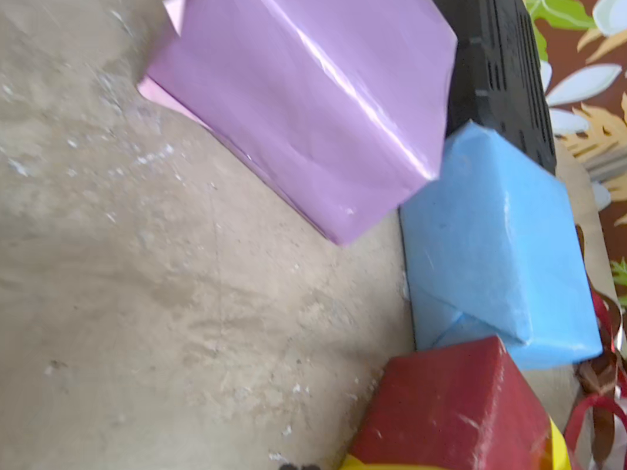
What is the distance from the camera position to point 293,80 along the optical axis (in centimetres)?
17.6

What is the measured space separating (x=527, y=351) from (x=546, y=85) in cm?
53.0

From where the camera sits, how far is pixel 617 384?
1.571 feet

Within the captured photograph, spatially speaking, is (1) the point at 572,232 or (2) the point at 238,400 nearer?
(2) the point at 238,400

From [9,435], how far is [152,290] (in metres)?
0.07

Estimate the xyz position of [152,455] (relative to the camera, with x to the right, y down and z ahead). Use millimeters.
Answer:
(-65, 83, 151)

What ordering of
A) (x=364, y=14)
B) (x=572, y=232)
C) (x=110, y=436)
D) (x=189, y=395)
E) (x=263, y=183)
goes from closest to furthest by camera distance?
(x=110, y=436)
(x=189, y=395)
(x=364, y=14)
(x=263, y=183)
(x=572, y=232)

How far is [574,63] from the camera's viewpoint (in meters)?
0.59

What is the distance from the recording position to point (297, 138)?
19.7cm

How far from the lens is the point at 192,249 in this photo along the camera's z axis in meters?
0.19

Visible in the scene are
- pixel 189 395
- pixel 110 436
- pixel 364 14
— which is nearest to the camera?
pixel 110 436

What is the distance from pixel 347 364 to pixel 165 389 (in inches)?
4.35

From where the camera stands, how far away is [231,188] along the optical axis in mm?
215

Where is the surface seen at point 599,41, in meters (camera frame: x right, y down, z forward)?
(0.381, -0.239, 0.559)

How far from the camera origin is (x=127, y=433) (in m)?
0.15

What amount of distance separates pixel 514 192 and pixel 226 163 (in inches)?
7.18

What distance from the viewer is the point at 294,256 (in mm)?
230

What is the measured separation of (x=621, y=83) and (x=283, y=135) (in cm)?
65.5

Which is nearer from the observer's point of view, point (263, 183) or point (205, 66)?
point (205, 66)

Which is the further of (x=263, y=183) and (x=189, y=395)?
(x=263, y=183)

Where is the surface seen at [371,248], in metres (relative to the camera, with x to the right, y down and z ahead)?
(0.040, 0.010, 0.277)

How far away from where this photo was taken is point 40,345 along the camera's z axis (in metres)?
0.14

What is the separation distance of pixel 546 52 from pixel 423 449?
578 mm
